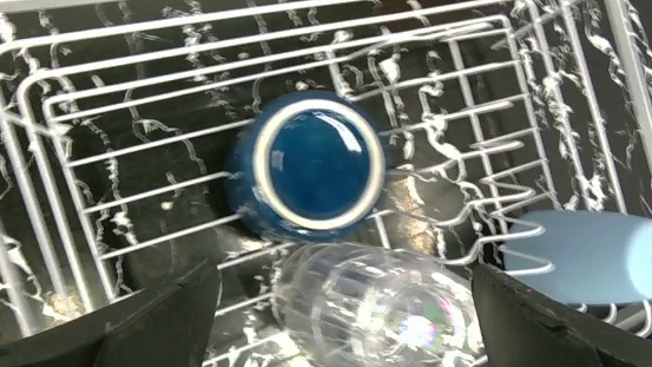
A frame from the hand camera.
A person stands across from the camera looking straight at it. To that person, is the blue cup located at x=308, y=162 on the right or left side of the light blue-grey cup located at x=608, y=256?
right
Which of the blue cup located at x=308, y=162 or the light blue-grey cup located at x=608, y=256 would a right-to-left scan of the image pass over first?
the light blue-grey cup
